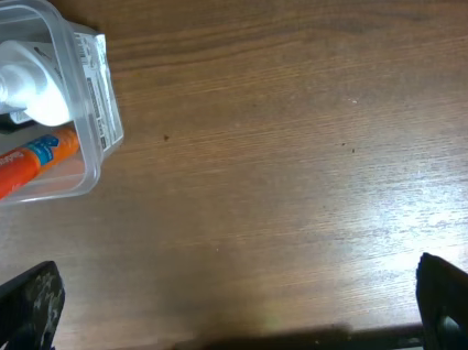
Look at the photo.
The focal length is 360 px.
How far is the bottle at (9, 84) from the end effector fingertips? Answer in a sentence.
From the fingertips, the distance to the bottle at (9, 84) comes to 0.177 m.
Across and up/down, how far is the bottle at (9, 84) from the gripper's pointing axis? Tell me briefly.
It's 0.123 m to the left and 0.022 m up.
